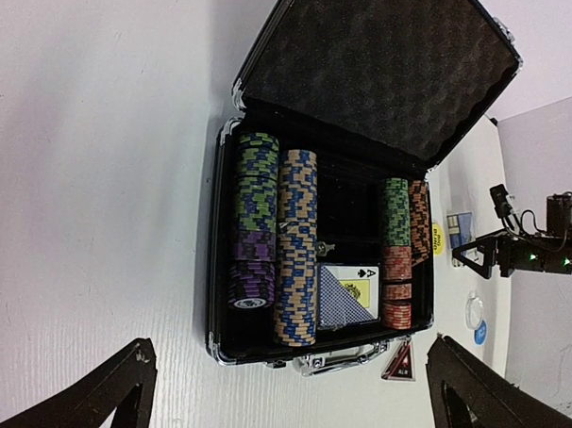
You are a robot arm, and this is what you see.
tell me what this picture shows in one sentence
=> an open black case with silver trim holds rows of colorful poker chips and playing cards on a white surface, with dark gripper fingers at the bottom corners and a few small items off to the right.
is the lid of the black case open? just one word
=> yes
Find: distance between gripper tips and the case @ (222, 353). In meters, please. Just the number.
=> 0.159
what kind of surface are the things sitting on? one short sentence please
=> they're on a plain white surface.
